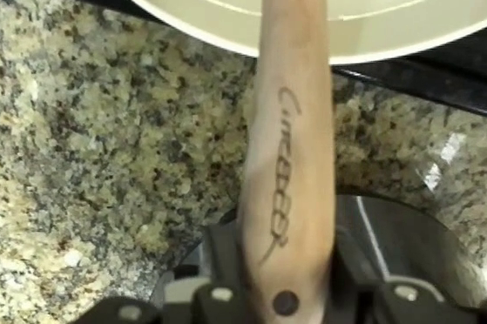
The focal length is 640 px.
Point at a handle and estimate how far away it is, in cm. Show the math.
Position in the image: (288, 201)
Edges: (248, 131), (333, 131)
Span in the image = 333 - 248 = 85 px
Actual span: about 2.1 cm
Distance from the camera = focal length * actual span / span in the image = 640 * 2.1 / 85 = 15.8 cm
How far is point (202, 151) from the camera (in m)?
0.448
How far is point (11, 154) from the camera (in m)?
0.455
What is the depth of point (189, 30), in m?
0.278
